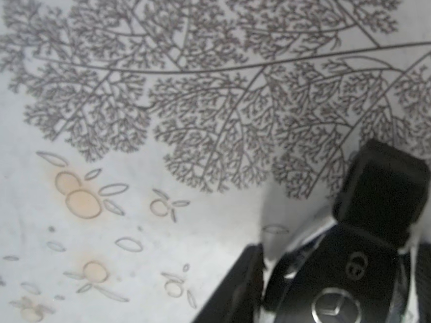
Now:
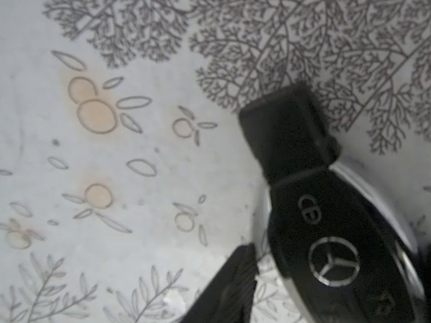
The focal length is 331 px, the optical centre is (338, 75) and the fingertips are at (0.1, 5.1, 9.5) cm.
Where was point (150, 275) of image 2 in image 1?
out of view
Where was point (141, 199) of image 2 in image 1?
[133, 272]
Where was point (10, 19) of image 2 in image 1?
out of view
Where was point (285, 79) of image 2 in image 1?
[244, 157]
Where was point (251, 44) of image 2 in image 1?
[208, 130]
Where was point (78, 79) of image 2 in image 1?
[62, 173]
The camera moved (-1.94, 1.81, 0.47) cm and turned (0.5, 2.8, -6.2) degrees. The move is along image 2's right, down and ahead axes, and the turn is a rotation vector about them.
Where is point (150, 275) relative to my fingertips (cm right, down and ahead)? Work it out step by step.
Match in image 1: out of view, so can't triangulate
Estimated depth ≈ 10.5 cm
Right of the camera ≈ -6.0 cm
Down from the camera ≈ 5.9 cm
Offset = (right, down, depth) - fingertips = (-6.0, 5.9, 10.5) - (0.1, 5.1, 9.5) = (-6.1, 0.8, 1.0) cm
Would the fingertips close on that exact spot? no
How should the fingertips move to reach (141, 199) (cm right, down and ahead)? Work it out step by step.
Match in image 1: (133, 272)
Lens distortion: small, but non-square pixels can throw off triangulation
Estimated depth ≈ 9.8 cm
Right of the camera ≈ -5.9 cm
Down from the camera ≈ 3.4 cm
Offset = (right, down, depth) - fingertips = (-5.9, 3.4, 9.8) - (0.1, 5.1, 9.5) = (-6.0, -1.7, 0.3) cm
Would the fingertips close on that exact spot? no
